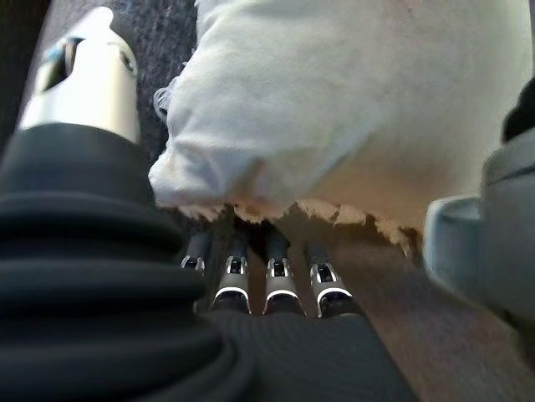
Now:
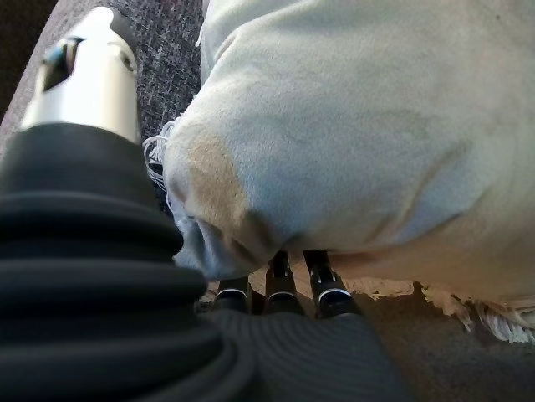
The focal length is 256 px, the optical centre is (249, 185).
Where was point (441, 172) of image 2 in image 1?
[337, 127]
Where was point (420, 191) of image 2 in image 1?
[324, 138]
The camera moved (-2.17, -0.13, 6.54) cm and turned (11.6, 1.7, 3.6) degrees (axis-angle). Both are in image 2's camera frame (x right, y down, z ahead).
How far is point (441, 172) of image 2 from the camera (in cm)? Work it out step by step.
Match in image 1: (337, 127)
Lens distortion: small
With the camera's turn undone = (337, 127) rotated by (-11.6, -1.7, -3.6) degrees = (324, 175)
Disparity in x = 324 − 441 = -117 px
Pixels from centre = 324 − 249 = 75 px
Depth = (focal length × move right − pixels from centre × move ahead) ÷ disparity = (256 × (-2.17) − 75 × 6.54) ÷ (-117) = (-555.52 − 490.5) ÷ (-117) = -1046.02 ÷ (-117) = 8.9 cm
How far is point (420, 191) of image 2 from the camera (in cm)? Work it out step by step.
Match in image 1: (324, 138)
Lens distortion: small
With the camera's turn undone = (324, 138) rotated by (-11.6, -1.7, -3.6) degrees = (313, 186)
Disparity in x = 313 − 420 = -107 px
Pixels from centre = 313 − 249 = 64 px
Depth = (focal length × move right − pixels from centre × move ahead) ÷ disparity = (256 × (-2.17) − 64 × 6.54) ÷ (-107) = (-555.52 − 418.56) ÷ (-107) = -974.08 ÷ (-107) = 9.1 cm
